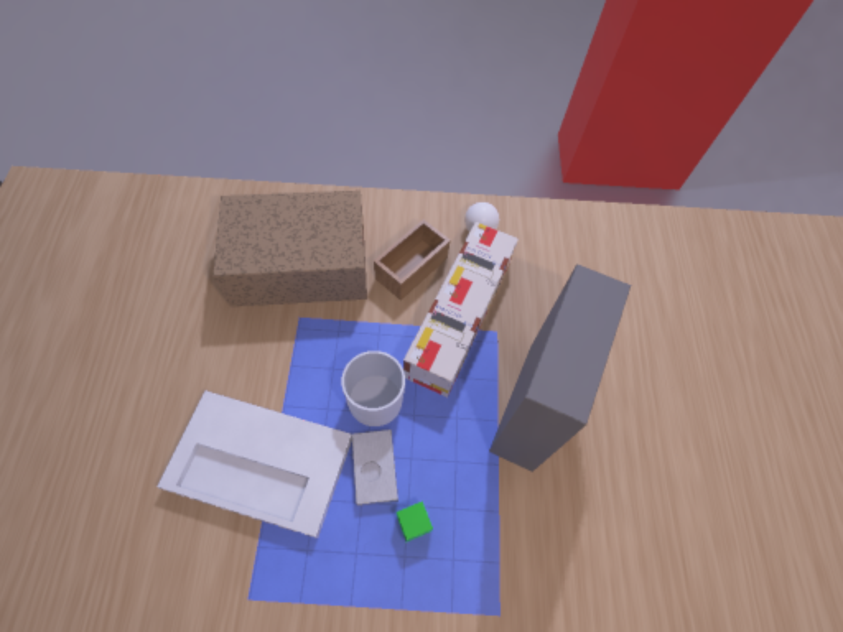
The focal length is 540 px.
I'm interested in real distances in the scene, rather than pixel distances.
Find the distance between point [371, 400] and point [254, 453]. 0.12 m
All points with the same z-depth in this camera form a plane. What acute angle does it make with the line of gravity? 63 deg
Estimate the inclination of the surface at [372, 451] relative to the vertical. 90 deg
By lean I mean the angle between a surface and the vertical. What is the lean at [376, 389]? 90 deg
